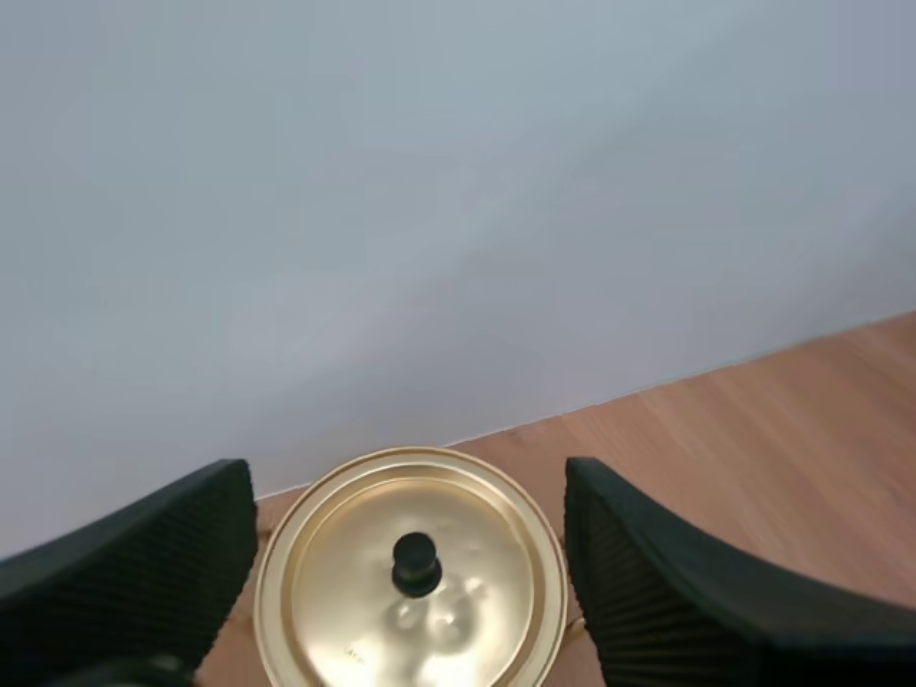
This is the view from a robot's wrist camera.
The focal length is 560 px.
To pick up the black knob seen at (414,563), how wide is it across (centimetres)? 2.5
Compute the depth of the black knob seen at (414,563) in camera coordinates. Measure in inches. 11.3
